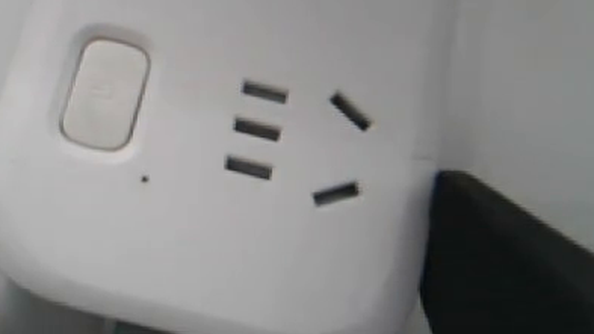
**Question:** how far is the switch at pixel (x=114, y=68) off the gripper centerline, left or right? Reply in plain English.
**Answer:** With respect to the gripper tips, the lateral displacement of the switch at pixel (x=114, y=68) is 0.6 in to the left.

